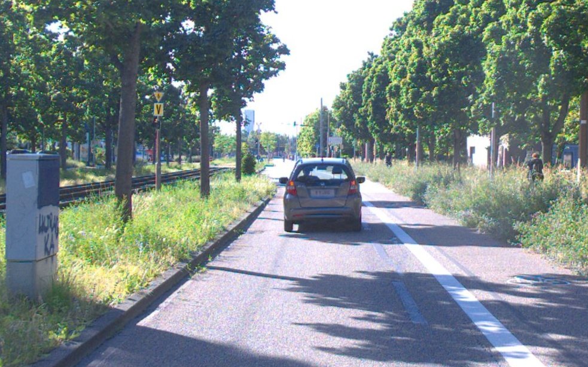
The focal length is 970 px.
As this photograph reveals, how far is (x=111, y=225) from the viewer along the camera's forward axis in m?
14.9

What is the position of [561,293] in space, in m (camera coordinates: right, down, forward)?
(3.09, 1.21, 11.02)

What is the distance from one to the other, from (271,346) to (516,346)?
2044mm

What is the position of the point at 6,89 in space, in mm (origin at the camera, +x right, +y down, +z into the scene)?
(-13173, -4115, 45344)

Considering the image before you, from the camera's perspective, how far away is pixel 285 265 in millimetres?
14213

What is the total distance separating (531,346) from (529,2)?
20571 mm

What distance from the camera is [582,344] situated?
315 inches

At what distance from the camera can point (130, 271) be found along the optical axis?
11.2 metres

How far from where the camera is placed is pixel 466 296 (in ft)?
36.0

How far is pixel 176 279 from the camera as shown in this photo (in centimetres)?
1200

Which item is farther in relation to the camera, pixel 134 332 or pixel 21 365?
pixel 134 332

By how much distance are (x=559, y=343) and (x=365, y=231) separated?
12496 millimetres

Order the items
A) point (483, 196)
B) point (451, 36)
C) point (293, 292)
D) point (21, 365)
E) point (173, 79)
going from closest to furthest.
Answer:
point (21, 365) → point (293, 292) → point (483, 196) → point (173, 79) → point (451, 36)

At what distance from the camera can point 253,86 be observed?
39259mm

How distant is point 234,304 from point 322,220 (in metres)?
9.29

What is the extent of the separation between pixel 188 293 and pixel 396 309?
2652 millimetres

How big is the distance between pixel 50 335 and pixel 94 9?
23.6ft

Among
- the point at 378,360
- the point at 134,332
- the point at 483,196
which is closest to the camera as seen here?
the point at 378,360

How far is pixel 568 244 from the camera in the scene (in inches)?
522

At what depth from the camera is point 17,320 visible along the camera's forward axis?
331 inches

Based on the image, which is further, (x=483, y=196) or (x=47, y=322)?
(x=483, y=196)

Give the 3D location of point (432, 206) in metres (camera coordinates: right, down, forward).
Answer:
(4.18, 0.67, 29.01)

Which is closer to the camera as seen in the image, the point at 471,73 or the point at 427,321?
the point at 427,321
